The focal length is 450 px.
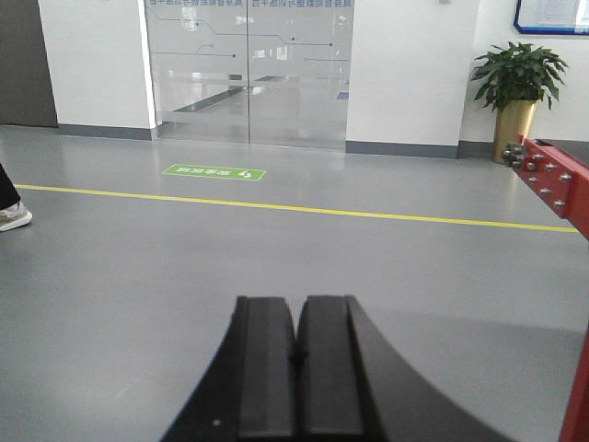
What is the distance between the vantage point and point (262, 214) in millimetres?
2598

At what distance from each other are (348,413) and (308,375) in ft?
0.043

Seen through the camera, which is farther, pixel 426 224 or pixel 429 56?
pixel 429 56

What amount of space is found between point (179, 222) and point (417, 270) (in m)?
1.266

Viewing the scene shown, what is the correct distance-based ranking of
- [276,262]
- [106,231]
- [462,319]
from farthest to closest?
1. [106,231]
2. [276,262]
3. [462,319]

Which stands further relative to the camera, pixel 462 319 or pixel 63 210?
pixel 63 210

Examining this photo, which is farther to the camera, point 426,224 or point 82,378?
point 426,224

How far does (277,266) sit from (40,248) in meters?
1.131

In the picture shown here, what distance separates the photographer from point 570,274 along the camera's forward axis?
2.006m

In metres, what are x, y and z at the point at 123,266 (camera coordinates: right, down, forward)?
(-0.740, 0.263, 2.005)

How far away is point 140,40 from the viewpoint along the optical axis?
3.924 meters

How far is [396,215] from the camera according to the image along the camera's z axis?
8.502 feet

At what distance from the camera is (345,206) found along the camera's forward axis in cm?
272.6

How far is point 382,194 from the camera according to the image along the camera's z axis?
2949 millimetres

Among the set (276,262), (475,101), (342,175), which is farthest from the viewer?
(475,101)

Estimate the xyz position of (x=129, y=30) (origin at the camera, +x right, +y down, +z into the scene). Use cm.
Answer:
(-139.3, -149.9, 391.5)

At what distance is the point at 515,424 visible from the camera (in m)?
1.231

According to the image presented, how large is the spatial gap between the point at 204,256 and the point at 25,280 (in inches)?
28.64

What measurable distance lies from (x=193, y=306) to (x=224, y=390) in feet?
5.589

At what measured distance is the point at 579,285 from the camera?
191.5 centimetres

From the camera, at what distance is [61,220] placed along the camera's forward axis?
2.481m

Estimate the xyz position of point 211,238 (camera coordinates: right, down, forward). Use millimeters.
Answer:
(-408, 162, 2277)

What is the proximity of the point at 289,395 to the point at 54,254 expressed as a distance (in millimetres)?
2303
